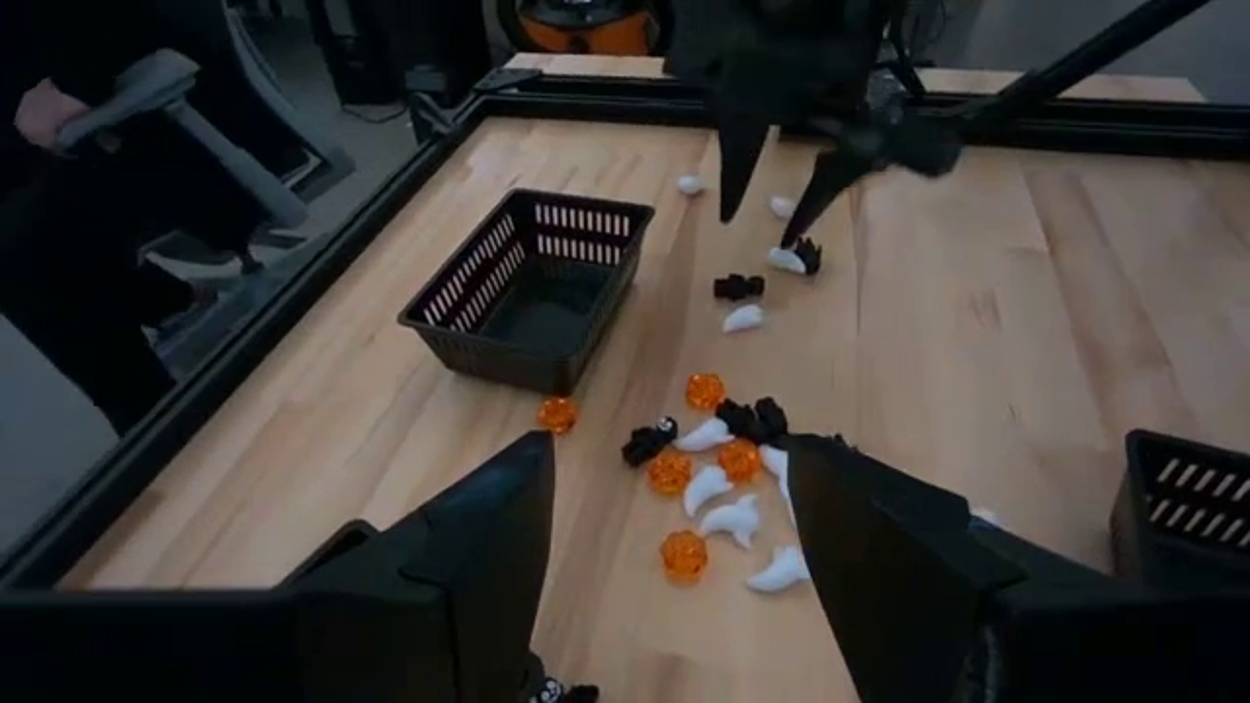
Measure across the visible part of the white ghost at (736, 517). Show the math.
Real size ≈ 2.4 cm
Edges: (712, 510), (759, 524)
Size in pixels = sqrt((759 - 712)^2 + (524 - 510)^2) = 49 px
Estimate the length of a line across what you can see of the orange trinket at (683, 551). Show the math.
Real size ≈ 2.5 cm
Edges: (683, 530), (683, 582)
Size in pixels = 582 - 530 = 52 px
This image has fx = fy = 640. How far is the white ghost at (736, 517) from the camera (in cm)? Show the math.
Distance = focal length * real size / size in pixels = 640 * 2.4 / 49 = 31.3 cm
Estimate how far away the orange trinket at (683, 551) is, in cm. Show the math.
Distance = focal length * real size / size in pixels = 640 * 2.5 / 52 = 30.8 cm
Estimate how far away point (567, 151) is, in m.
0.63
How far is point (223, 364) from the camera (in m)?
0.41
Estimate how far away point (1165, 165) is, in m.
0.56
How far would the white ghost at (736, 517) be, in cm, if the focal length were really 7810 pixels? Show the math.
Distance = focal length * real size / size in pixels = 7810 * 2.4 / 49 = 382.5 cm
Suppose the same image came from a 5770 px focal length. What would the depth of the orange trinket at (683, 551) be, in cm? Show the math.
Distance = focal length * real size / size in pixels = 5770 * 2.5 / 52 = 277.4 cm
